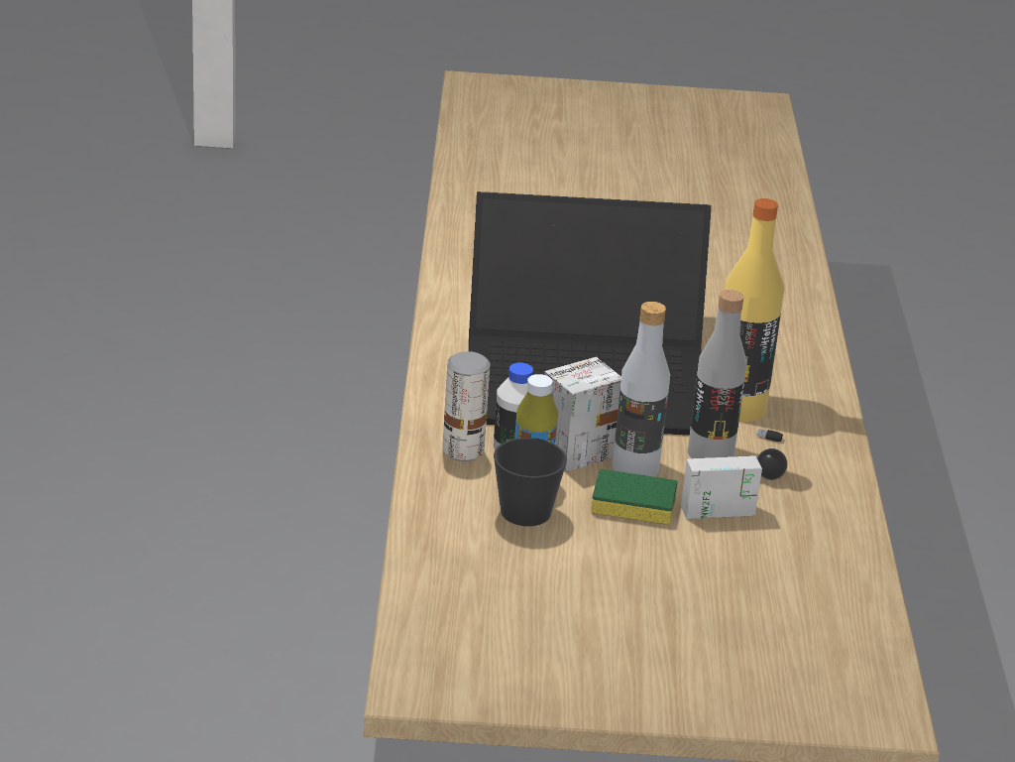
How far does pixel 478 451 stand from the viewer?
8.868ft

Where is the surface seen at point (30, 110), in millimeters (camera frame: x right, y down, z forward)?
(-1132, -640, 5088)

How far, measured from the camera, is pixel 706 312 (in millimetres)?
3084

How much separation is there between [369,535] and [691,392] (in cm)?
98.0

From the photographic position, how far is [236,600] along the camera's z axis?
11.475 ft

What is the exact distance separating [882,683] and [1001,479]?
1668 mm

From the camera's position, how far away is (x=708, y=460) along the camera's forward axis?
2611 mm

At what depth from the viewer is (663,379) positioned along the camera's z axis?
2630 mm

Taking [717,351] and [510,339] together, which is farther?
[510,339]

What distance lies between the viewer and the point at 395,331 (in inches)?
168.88

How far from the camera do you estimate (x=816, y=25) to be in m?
5.894

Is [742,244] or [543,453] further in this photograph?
[742,244]

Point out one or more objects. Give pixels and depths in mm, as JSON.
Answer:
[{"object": "bottle", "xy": [643, 398], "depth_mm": 2632}]

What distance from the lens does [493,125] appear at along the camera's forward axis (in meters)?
3.598

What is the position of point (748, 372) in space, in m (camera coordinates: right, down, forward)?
(0.314, -0.011, 2.791)

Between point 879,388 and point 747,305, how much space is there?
1540 mm

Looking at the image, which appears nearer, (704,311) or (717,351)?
(717,351)

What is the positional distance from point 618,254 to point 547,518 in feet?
1.627
